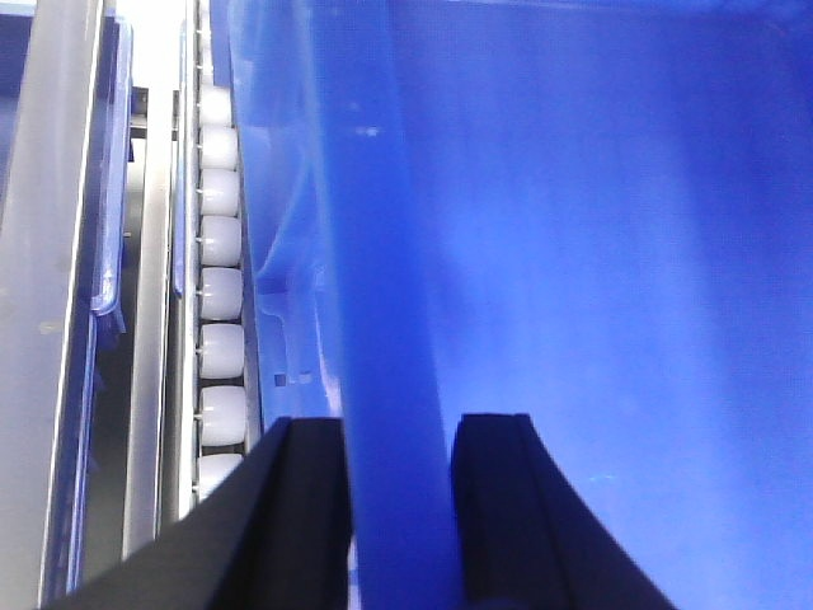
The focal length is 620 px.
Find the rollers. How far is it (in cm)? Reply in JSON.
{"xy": [219, 292], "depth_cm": 34.6}
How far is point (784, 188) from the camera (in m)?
0.330
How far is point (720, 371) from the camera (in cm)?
29.7
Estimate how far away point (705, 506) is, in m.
0.285
